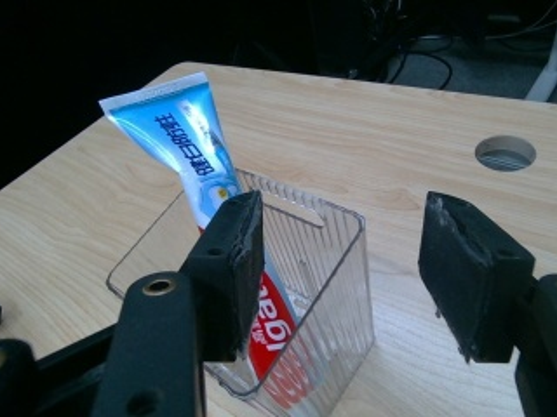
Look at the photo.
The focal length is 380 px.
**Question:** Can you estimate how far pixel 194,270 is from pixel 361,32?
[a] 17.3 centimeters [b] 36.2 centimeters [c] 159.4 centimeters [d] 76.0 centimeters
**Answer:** c

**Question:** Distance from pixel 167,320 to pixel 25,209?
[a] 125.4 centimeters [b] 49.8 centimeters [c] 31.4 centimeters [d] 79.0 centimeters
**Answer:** b

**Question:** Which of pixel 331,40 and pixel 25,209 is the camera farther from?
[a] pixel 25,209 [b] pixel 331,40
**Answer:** b

